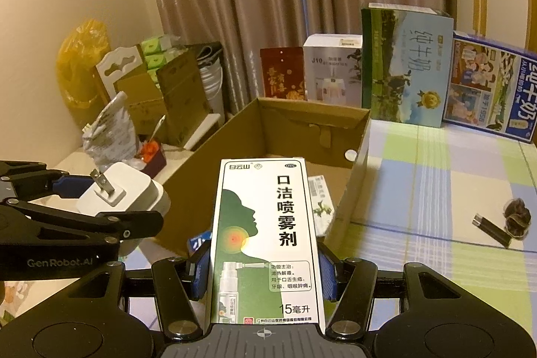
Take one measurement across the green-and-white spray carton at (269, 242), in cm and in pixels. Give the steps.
Physical size ~ 4.9 cm
Edge pixels: (211, 242), (316, 242)
Size in pixels = 316 - 211 = 105 px
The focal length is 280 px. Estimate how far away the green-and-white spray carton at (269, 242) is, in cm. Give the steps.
Distance = focal length * physical size / size in pixels = 280 * 4.9 / 105 = 13.1 cm
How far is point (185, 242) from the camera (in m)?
0.39
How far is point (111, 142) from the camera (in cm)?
104.9
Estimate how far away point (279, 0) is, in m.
1.30
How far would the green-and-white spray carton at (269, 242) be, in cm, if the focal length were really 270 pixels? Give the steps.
Distance = focal length * physical size / size in pixels = 270 * 4.9 / 105 = 12.6 cm
